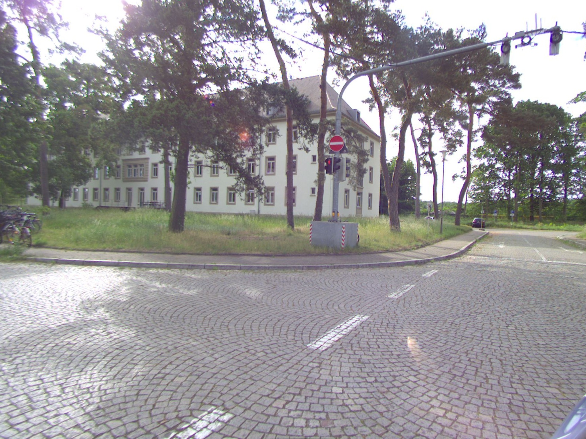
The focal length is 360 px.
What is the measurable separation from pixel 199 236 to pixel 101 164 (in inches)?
2141

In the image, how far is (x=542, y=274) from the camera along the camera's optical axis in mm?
9255

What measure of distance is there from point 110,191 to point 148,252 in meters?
54.4

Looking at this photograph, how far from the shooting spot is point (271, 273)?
878 cm

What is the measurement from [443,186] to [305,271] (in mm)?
16969

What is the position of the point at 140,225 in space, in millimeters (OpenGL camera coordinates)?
(-6989, -268, -16893)

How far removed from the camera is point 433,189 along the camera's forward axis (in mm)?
45352

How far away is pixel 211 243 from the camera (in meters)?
12.3

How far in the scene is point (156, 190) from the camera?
2108 inches

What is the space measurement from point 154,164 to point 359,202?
103 ft

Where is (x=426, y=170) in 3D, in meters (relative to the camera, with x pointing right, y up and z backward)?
(11.86, 4.16, -31.82)

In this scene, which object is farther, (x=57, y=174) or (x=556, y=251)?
(x=57, y=174)

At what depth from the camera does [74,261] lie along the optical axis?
990 centimetres

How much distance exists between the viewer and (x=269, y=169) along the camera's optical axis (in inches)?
1816

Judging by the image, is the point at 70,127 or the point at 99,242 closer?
the point at 99,242

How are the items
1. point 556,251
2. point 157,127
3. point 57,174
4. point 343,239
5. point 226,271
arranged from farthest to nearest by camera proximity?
point 57,174
point 556,251
point 343,239
point 157,127
point 226,271

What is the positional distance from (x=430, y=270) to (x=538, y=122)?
30.3 meters

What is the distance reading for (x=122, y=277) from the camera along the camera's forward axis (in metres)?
7.81

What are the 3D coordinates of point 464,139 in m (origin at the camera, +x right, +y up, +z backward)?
(21.62, 9.69, -44.96)

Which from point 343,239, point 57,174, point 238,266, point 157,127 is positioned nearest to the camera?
point 238,266

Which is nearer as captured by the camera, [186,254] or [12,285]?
[12,285]

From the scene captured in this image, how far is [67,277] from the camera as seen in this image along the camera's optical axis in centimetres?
754

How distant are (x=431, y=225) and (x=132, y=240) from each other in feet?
55.1
